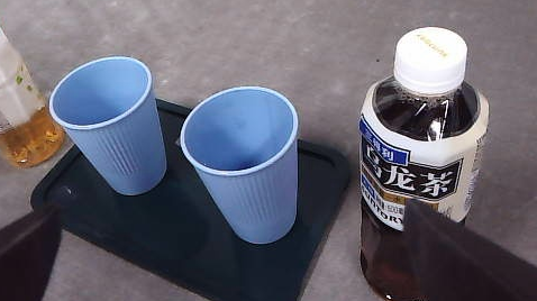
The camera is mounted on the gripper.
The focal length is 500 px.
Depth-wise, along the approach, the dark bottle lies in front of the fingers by 11 cm.
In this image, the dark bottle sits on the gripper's right.
